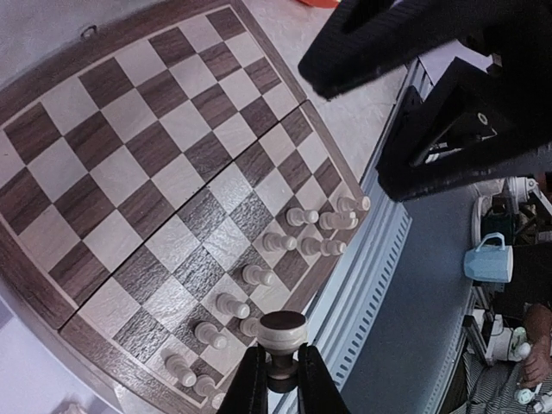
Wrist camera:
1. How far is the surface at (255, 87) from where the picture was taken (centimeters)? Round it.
25 centimeters from the camera.
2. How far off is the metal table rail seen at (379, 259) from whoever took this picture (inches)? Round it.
Close to 15 inches.
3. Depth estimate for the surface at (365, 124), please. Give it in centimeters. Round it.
Roughly 39 centimeters from the viewpoint.
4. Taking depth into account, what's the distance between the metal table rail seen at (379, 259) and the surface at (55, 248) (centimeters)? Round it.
Roughly 36 centimeters.
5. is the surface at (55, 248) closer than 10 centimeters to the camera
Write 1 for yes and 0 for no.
0
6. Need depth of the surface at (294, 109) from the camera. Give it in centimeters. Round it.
28 centimeters.
